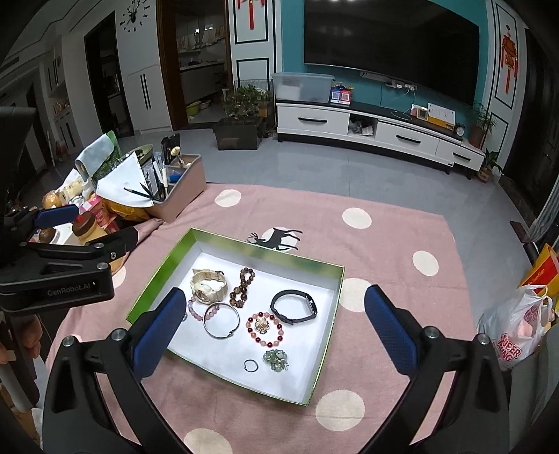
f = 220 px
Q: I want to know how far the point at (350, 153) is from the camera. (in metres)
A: 1.681 m.
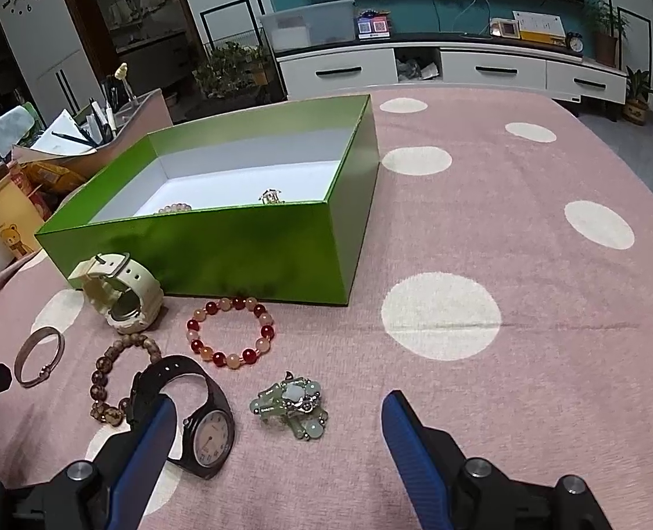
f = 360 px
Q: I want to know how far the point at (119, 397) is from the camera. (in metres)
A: 0.189 m.
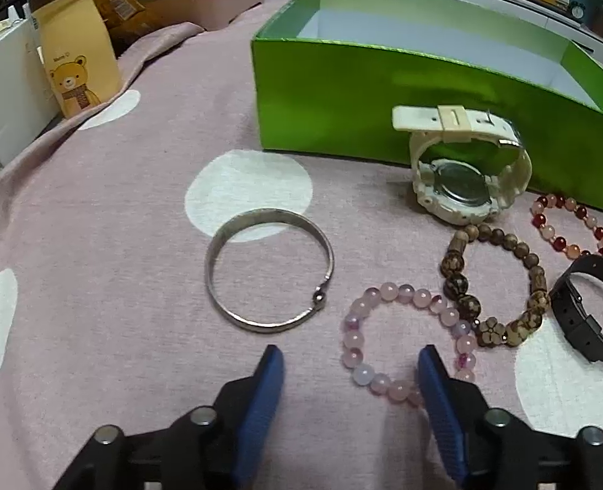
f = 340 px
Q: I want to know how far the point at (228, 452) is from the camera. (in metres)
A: 0.068 m.
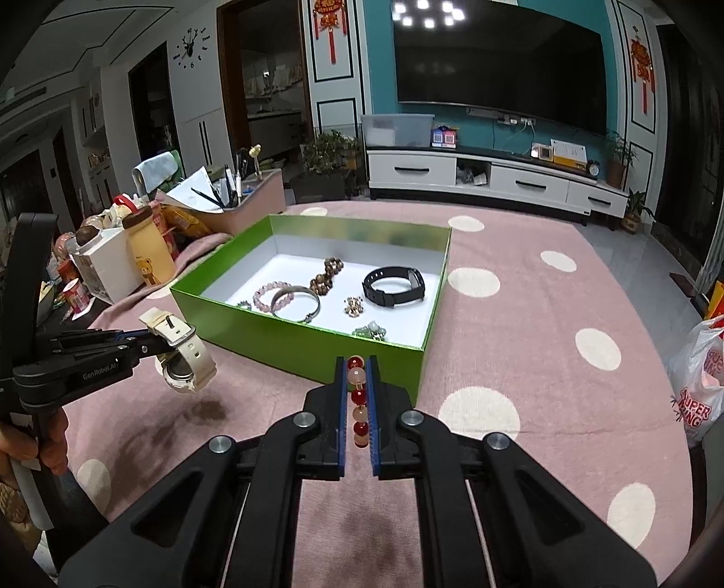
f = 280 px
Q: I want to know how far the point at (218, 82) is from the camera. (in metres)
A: 1.828 m.
